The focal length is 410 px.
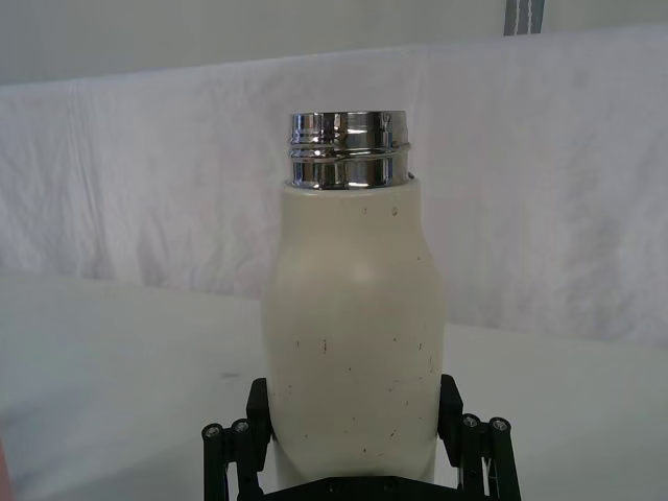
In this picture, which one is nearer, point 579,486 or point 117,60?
point 579,486

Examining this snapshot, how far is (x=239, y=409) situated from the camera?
1.109 feet

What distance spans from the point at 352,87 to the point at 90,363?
1.368ft

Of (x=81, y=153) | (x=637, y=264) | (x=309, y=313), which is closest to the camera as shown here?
(x=309, y=313)

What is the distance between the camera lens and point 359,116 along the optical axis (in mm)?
116

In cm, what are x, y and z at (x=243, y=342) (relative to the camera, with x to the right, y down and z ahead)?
(-10.2, 9.3, 44.5)

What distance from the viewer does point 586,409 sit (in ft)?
1.065

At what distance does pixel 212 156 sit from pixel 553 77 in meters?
0.434

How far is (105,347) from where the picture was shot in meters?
0.444

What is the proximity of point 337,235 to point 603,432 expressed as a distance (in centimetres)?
29.9

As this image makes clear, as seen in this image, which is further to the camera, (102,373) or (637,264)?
(637,264)

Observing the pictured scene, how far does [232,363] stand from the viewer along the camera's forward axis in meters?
0.406

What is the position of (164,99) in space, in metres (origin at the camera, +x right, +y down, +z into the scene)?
(-0.248, -0.226, 0.585)

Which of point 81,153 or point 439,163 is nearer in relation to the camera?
point 439,163

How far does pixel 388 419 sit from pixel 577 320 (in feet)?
1.412

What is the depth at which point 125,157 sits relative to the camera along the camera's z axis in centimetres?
63.8

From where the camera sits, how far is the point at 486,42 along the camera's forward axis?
0.434m

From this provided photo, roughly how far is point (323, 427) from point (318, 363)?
25mm

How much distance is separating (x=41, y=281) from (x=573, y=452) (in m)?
0.743

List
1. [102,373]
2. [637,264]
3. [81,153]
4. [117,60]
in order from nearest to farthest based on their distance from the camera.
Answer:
[102,373] < [637,264] < [81,153] < [117,60]

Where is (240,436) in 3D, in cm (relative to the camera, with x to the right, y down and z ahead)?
(-3.4, 6.3, 14.4)

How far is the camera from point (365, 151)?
0.118m

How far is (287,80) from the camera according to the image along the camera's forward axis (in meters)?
0.514
